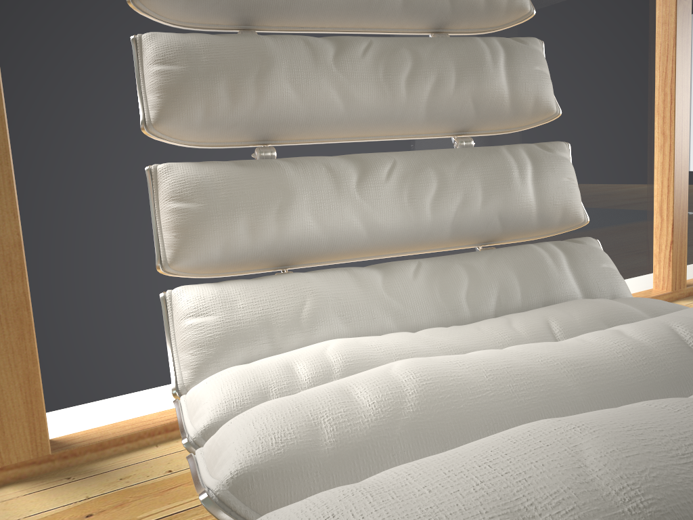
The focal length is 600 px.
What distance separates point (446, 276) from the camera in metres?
0.67

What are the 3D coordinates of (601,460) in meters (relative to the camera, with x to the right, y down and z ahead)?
(0.09, 0.08, 0.22)

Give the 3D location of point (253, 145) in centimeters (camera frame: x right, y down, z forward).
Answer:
(-12, -12, 75)

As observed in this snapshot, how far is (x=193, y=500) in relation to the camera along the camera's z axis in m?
0.94

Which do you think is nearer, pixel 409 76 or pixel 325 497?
pixel 325 497

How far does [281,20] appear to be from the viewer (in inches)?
30.6

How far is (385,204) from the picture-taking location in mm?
695

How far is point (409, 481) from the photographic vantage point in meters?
0.23

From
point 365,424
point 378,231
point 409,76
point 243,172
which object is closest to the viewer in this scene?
point 365,424

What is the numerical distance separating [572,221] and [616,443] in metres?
0.61

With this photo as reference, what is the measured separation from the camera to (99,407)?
1.10m

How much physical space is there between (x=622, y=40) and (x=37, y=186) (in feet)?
5.17

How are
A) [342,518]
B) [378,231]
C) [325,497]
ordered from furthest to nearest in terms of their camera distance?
[378,231], [325,497], [342,518]

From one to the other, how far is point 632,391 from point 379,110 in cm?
46

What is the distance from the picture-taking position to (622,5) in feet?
5.63

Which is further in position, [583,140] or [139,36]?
[583,140]

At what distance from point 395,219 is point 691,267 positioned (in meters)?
1.70

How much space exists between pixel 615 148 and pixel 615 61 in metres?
0.25

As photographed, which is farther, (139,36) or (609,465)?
(139,36)

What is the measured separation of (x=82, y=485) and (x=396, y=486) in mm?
950

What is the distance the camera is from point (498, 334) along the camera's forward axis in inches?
22.3

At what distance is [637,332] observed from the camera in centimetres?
45

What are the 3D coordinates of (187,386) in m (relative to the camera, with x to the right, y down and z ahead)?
(-0.15, 0.14, 0.56)
